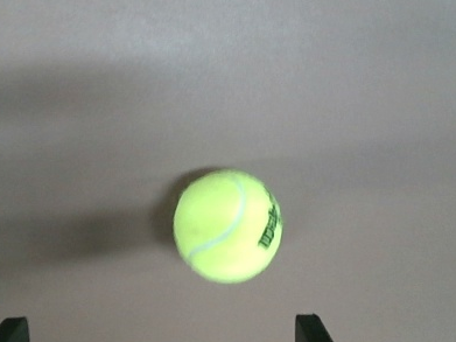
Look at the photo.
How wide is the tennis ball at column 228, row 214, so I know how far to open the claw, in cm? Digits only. 6.5
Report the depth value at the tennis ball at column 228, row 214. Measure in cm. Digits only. 25.9
